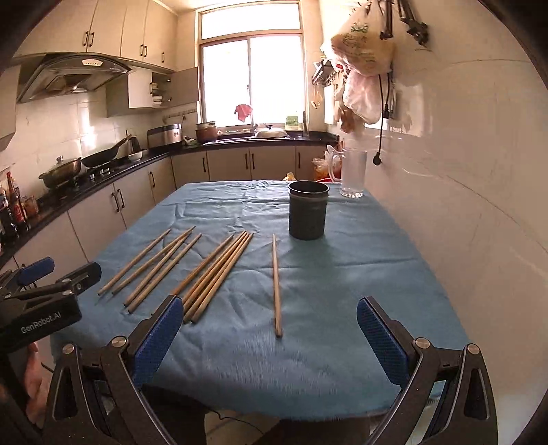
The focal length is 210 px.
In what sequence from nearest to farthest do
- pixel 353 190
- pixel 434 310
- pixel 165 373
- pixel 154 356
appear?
pixel 154 356
pixel 165 373
pixel 434 310
pixel 353 190

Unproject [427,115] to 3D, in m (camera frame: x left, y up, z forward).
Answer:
(-0.441, 0.338, 0.386)

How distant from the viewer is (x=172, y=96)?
1769 mm

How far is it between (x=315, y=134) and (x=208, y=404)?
2078 mm

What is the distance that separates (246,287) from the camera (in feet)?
1.00

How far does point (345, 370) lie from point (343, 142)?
1.47m

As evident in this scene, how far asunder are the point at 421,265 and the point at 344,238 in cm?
17.1

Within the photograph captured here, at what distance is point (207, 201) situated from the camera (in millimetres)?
608

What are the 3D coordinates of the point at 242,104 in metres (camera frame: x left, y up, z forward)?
(0.255, 1.241, 1.689)

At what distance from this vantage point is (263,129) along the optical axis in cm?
173.2

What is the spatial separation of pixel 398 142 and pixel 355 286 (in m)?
0.60

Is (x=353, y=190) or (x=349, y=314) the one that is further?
(x=353, y=190)

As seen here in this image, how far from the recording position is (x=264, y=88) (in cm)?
180.0

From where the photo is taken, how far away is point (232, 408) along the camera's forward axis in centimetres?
15.3

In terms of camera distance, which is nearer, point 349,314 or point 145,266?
point 349,314

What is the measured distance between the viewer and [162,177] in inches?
60.88

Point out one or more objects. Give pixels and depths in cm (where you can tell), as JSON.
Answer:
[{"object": "dark round plastic holder cup", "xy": [307, 211], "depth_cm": 38.1}, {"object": "clear glass pitcher", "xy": [353, 175]}]

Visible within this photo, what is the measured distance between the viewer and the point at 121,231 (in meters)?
1.09
